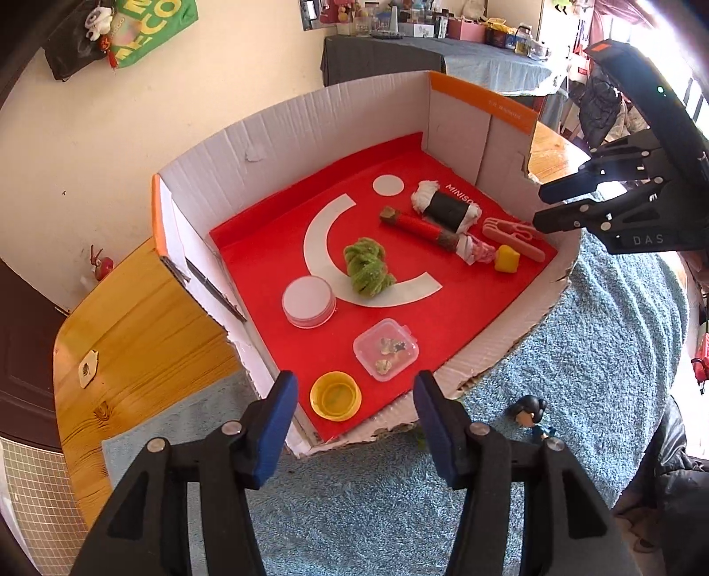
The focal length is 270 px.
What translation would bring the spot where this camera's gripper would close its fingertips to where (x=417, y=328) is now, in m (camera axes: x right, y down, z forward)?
(0.045, -0.019, 0.059)

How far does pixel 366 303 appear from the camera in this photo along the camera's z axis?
0.20 metres

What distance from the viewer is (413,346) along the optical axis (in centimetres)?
16.9

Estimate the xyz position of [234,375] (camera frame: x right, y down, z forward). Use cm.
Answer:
(-9.3, 5.4, 19.0)

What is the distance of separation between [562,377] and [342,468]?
18.2 centimetres

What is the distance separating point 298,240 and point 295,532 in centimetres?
23.6

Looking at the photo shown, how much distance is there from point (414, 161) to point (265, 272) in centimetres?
20.6

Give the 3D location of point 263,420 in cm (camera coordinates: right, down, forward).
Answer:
(-3.1, 3.9, 8.4)

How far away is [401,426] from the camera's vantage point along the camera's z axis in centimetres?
12.6

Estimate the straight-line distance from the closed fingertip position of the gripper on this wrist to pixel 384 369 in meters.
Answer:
0.04

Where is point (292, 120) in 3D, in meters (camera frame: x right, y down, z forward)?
(-0.053, -0.156, 0.186)

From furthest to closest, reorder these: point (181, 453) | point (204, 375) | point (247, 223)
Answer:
point (247, 223) → point (204, 375) → point (181, 453)

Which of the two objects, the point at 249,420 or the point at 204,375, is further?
the point at 204,375

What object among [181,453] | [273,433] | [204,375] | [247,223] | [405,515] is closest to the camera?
[181,453]

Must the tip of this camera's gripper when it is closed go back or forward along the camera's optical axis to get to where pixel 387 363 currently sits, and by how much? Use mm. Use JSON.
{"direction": "forward", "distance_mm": 37}

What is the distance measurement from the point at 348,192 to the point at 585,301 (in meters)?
0.26

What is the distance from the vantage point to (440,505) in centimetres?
13.9

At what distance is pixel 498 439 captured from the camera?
0.07 metres

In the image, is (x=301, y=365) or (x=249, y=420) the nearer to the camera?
(x=249, y=420)

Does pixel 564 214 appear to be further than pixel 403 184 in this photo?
No

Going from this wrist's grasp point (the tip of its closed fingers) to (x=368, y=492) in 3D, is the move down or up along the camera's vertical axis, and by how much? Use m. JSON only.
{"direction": "down", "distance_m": 0.087}

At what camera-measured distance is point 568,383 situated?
6.37 inches

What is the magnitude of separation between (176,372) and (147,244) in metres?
0.20

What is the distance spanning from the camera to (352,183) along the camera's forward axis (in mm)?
264

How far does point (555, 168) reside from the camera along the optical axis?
0.28 m

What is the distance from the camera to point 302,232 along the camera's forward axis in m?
0.24

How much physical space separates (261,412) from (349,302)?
12.7 cm
